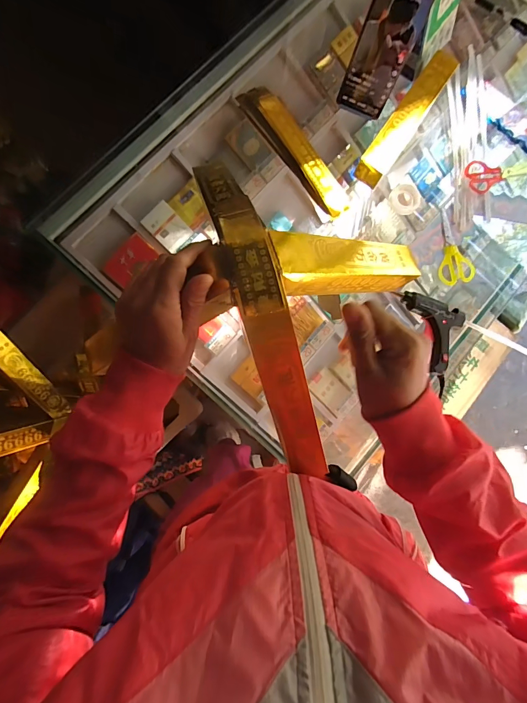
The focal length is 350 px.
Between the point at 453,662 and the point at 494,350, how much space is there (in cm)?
74.4

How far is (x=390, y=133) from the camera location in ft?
1.721

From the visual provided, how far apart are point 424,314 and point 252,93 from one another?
1.437ft

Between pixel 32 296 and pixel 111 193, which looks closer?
pixel 111 193

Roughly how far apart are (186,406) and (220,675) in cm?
72.1

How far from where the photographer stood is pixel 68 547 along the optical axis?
0.285m

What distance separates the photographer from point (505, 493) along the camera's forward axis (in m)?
0.296

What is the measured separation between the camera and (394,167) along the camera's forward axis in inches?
27.37

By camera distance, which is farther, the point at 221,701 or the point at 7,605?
the point at 7,605

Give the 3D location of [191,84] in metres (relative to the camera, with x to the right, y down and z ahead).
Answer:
(-0.113, -0.420, 0.548)

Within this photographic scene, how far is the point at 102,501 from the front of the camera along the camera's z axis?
0.293 meters

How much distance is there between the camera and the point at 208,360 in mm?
632

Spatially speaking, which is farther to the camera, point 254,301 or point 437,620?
point 254,301

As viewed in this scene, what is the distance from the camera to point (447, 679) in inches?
6.85

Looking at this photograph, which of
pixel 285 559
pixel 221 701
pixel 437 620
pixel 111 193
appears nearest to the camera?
pixel 221 701

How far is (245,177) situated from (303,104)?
0.545 ft

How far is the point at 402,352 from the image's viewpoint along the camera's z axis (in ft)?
0.868

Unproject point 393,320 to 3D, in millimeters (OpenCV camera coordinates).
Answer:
(101, -24, 269)

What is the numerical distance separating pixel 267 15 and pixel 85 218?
1.488 feet

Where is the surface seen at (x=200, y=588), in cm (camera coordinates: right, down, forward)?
(-3.8, 14.1, 20.7)

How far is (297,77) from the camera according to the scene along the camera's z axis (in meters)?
0.602

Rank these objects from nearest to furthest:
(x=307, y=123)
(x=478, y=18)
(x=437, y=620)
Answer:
(x=437, y=620), (x=307, y=123), (x=478, y=18)

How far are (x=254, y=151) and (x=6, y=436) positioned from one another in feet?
2.204
